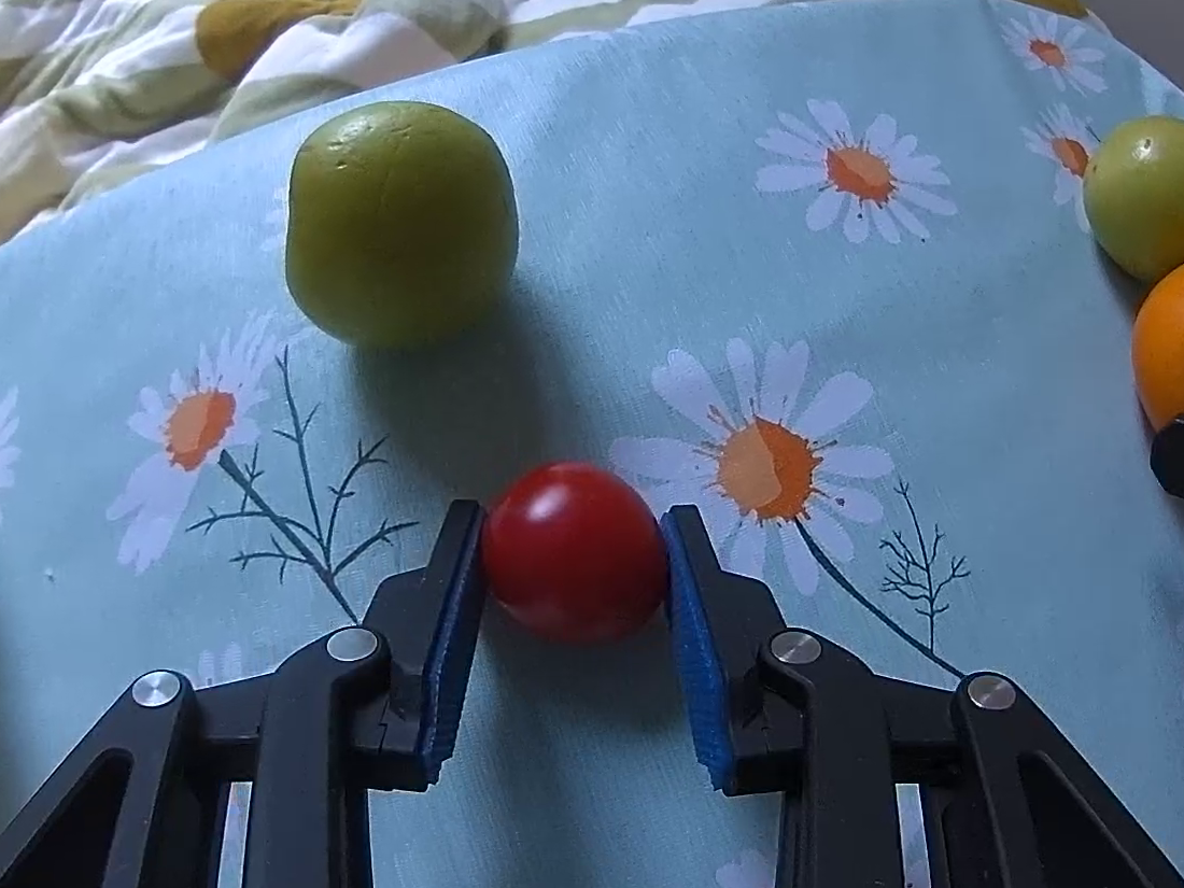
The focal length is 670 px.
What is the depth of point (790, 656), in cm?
7.5
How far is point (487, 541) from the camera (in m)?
0.108
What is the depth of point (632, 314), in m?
0.155
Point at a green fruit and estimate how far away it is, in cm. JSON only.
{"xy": [402, 223], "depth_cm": 12.0}
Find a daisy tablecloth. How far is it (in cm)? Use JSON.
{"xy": [797, 231], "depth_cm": 16.7}
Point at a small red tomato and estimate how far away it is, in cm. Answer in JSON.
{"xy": [575, 549], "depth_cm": 10.3}
